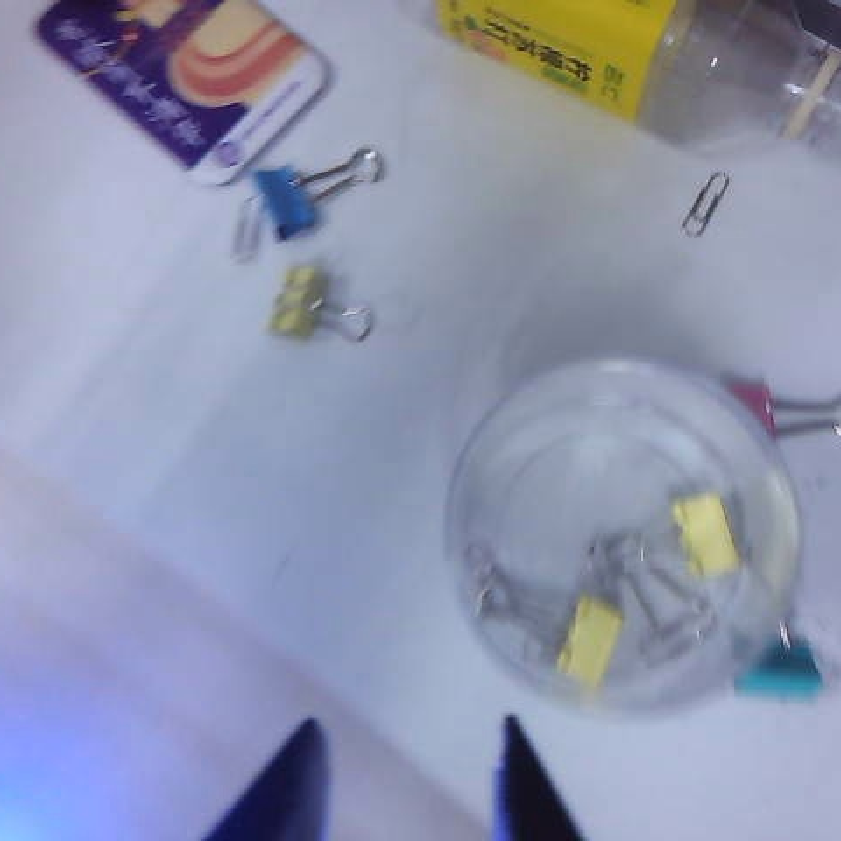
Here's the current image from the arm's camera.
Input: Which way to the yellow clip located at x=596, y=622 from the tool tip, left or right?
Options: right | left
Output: right
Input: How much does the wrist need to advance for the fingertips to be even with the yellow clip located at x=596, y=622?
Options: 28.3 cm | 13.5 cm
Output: 13.5 cm
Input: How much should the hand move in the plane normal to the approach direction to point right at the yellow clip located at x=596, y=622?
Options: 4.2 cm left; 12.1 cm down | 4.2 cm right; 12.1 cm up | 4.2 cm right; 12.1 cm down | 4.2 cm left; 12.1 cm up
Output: 4.2 cm right; 12.1 cm down
